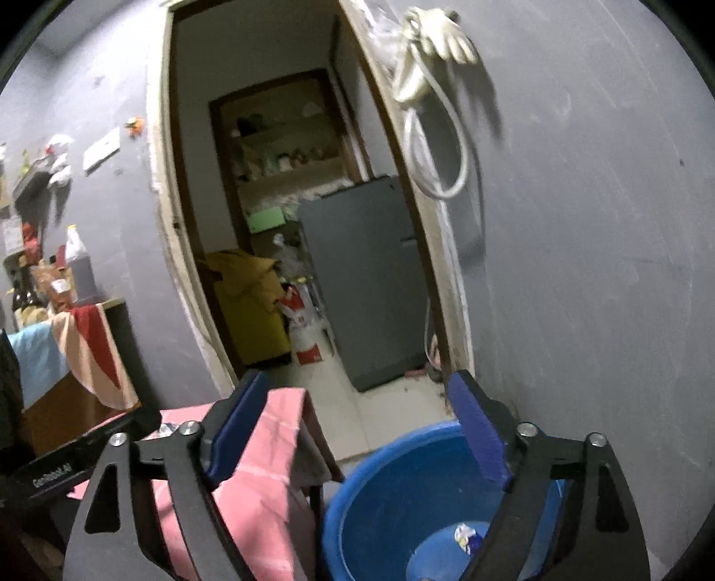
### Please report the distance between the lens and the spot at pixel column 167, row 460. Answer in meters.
0.055 meters

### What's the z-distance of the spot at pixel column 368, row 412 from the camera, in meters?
1.058 meters

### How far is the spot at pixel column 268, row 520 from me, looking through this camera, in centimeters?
16.2 centimeters

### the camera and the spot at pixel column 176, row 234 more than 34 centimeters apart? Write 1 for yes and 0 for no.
1

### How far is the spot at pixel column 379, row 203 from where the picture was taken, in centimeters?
105.1 centimeters

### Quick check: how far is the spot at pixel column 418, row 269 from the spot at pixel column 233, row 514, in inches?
42.3 inches

